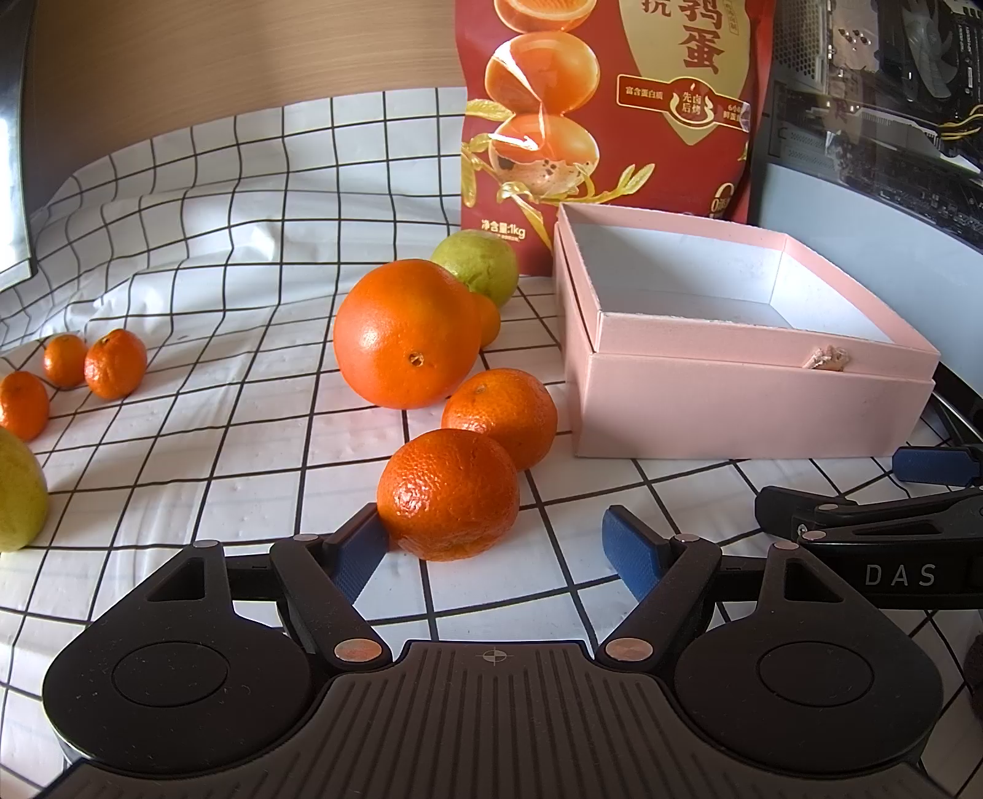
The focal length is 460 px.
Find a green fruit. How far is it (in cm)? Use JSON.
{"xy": [476, 264], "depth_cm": 26.2}
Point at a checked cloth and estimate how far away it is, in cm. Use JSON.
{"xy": [215, 276], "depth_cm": 30.3}
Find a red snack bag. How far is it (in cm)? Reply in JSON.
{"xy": [614, 104], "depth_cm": 27.3}
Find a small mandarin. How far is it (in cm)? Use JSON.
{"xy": [448, 494], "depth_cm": 12.7}
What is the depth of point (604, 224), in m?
0.31
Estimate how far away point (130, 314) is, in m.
0.29
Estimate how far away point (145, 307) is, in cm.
29.0
